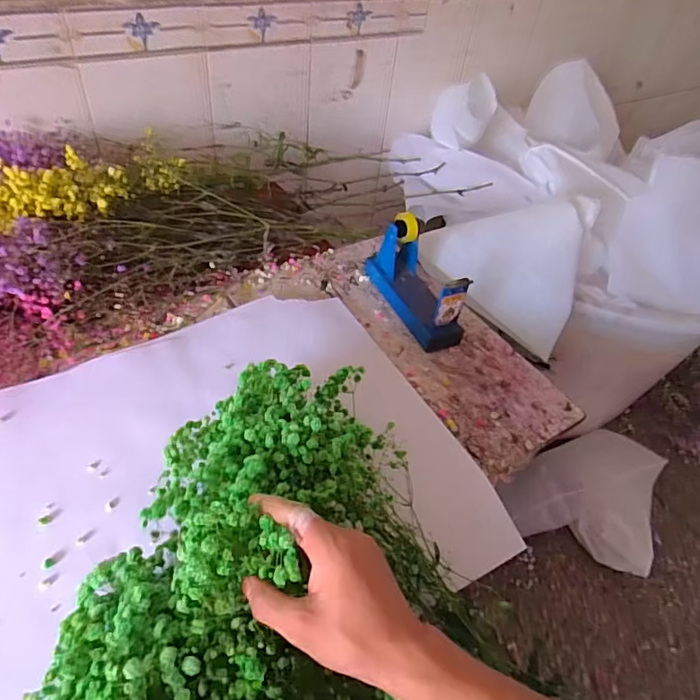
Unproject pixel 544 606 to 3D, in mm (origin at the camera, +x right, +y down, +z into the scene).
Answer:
(433, 571, 1160)

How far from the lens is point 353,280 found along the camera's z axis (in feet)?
2.879

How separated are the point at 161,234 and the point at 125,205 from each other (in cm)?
6.0

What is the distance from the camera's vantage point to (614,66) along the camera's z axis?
169.9cm

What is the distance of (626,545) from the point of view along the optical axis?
1.207 metres

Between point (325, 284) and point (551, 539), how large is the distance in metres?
0.882

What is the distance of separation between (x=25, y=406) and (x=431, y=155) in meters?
0.927

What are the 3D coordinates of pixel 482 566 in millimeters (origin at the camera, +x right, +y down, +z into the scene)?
(140, 229, 550)

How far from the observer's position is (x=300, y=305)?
0.782 meters

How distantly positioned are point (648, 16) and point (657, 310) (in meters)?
1.168

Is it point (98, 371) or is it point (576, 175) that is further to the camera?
point (576, 175)

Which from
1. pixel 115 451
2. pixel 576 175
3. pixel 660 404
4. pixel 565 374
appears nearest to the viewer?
pixel 115 451

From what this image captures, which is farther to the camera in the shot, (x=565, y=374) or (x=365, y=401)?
(x=565, y=374)

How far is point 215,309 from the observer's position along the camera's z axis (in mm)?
787

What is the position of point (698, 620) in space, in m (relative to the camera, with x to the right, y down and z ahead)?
(0.788, 0.611, 1.175)

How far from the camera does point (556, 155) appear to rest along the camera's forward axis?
3.425 feet

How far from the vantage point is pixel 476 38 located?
3.873 feet

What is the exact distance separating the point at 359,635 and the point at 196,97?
895 millimetres

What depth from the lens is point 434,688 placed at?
330 millimetres

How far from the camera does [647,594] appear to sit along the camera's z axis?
118.9 cm

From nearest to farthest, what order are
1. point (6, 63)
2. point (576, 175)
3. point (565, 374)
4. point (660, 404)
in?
point (6, 63)
point (576, 175)
point (565, 374)
point (660, 404)

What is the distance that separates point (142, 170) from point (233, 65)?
0.323m

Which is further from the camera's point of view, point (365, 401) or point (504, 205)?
point (504, 205)
